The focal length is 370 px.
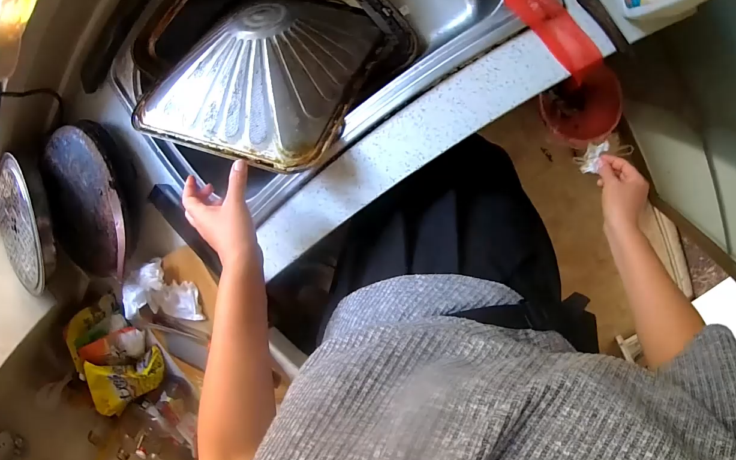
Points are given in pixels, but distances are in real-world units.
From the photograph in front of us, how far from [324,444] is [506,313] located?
216 millimetres

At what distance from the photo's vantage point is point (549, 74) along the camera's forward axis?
38.1 centimetres

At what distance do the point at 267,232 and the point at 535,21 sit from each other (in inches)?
18.31

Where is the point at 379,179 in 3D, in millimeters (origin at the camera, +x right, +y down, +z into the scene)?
(14, -66, 479)

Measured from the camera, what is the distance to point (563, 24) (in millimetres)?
344

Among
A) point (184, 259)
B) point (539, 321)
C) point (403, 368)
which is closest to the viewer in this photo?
point (403, 368)

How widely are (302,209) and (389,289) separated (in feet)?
0.670

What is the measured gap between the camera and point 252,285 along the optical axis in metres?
0.370

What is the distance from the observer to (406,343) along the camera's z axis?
250 mm

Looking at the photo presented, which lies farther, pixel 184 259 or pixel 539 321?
pixel 184 259

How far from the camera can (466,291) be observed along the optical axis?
0.346 meters

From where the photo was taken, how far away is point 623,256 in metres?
0.357

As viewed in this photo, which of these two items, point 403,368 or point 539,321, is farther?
point 539,321

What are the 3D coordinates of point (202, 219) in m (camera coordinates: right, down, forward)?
(-0.190, -0.015, 0.392)

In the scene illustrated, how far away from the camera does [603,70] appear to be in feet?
2.631

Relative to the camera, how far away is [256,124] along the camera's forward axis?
1.407 ft

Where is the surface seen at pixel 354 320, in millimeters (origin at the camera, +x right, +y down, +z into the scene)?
(-15, 93, 378)

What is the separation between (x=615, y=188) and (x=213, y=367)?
509mm

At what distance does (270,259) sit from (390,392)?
390mm

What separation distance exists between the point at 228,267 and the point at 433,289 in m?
0.213

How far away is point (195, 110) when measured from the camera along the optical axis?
0.433 m

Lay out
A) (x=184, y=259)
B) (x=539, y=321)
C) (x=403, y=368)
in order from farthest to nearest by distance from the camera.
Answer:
(x=184, y=259) > (x=539, y=321) > (x=403, y=368)
